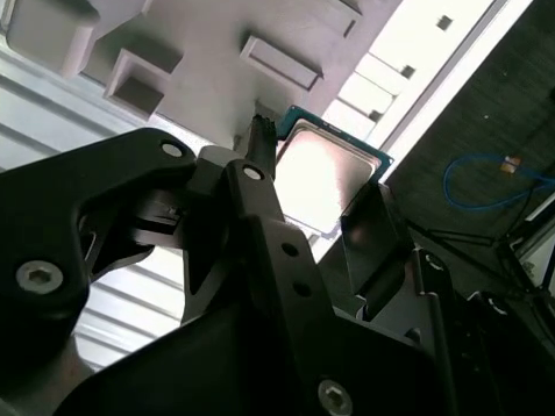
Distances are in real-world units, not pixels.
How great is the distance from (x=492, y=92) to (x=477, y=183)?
11.08 inches

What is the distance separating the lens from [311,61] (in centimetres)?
32.1

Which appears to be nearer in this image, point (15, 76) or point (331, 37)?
point (331, 37)

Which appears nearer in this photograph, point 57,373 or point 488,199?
point 57,373

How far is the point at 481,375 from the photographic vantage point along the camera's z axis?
0.083 m

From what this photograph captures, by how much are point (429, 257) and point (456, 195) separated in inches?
53.55

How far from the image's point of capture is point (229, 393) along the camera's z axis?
68 mm

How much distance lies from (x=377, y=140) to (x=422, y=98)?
0.151 feet

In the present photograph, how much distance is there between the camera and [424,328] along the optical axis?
9.5 cm

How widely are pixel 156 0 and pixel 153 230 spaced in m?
0.245

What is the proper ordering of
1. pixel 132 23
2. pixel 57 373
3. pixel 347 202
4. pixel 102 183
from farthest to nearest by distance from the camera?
pixel 132 23 > pixel 347 202 > pixel 102 183 > pixel 57 373

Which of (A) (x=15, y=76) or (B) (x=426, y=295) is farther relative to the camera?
(A) (x=15, y=76)

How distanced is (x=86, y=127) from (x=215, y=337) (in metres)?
0.331

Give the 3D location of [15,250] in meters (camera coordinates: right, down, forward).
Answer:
(-0.039, 0.006, 0.068)

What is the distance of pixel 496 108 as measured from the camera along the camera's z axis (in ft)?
4.017

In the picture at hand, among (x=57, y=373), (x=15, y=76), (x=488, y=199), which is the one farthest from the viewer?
(x=488, y=199)

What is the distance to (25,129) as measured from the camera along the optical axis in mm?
364

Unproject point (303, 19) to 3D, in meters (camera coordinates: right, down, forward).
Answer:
(0.017, -0.127, 0.306)

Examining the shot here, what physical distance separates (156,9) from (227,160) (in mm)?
226

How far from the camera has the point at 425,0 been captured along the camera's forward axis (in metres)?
0.304

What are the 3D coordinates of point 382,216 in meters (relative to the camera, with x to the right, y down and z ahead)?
(0.032, 0.003, 0.140)

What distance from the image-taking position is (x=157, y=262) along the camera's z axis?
0.437m

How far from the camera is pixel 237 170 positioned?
0.112 meters
